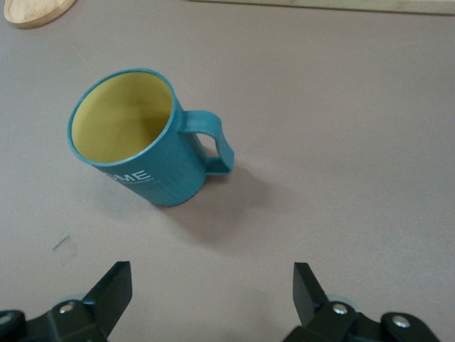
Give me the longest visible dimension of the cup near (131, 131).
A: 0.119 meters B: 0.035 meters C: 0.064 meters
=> A
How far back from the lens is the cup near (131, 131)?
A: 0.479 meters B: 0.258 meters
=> B
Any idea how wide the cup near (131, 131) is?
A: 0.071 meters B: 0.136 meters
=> A
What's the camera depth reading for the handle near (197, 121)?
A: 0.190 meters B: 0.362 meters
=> A
